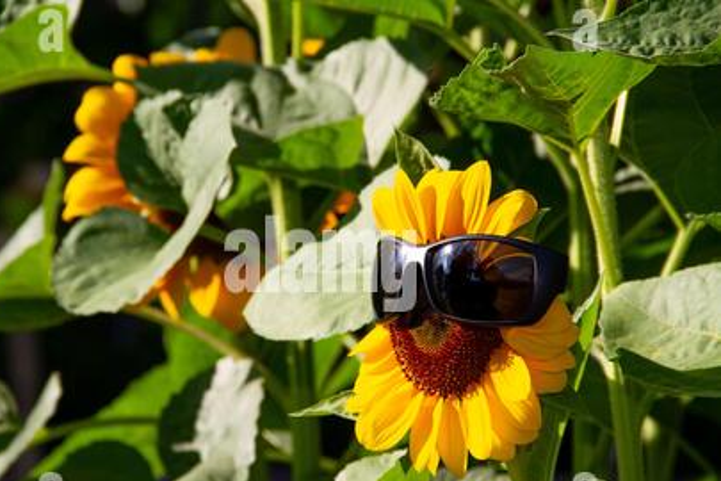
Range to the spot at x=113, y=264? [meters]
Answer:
around 2.304 meters
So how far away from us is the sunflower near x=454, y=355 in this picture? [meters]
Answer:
around 1.898 meters
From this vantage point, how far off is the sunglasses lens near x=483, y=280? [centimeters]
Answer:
around 184.4 centimeters
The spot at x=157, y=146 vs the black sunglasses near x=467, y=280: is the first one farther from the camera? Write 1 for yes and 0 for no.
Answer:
1
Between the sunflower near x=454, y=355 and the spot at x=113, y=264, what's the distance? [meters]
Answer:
around 0.493 meters
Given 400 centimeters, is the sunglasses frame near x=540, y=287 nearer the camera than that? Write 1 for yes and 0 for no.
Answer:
1
